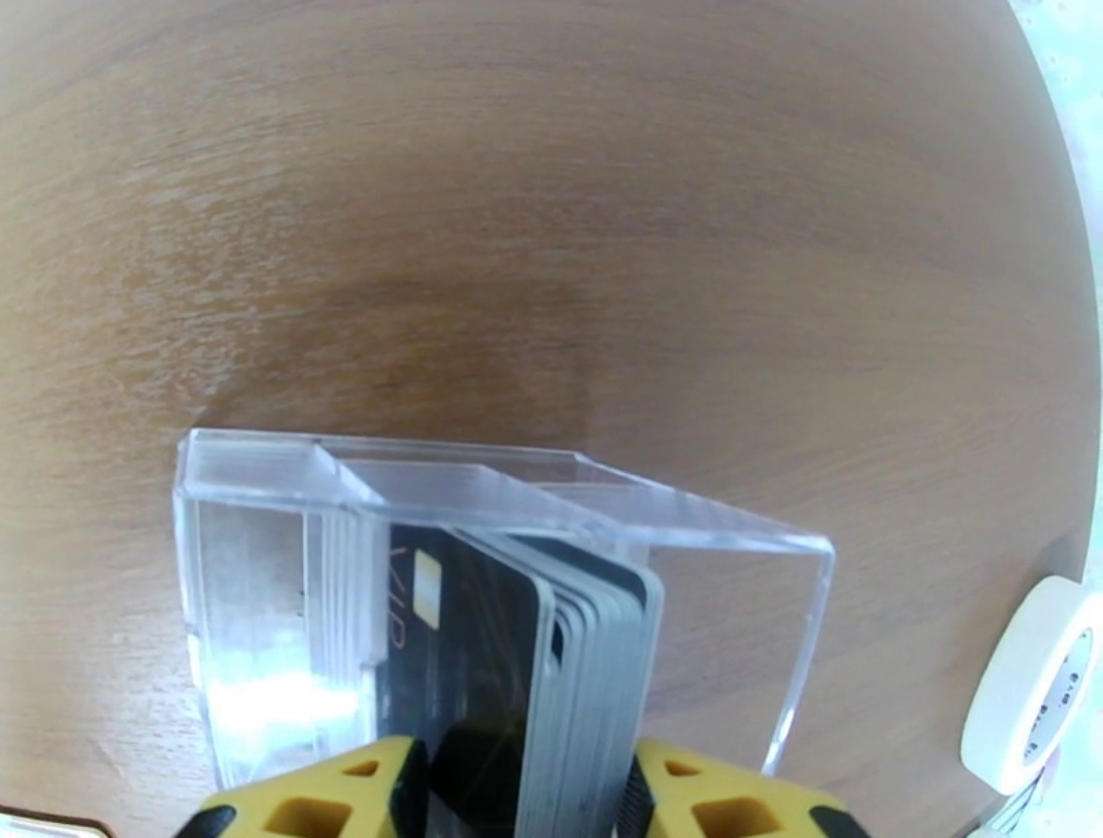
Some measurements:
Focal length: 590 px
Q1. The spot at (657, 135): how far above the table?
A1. Its height is 0.0 cm.

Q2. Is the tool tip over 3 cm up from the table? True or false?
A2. True.

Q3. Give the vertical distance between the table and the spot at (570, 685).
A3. It's 6.4 cm up.

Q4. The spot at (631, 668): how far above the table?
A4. It's 6.3 cm up.

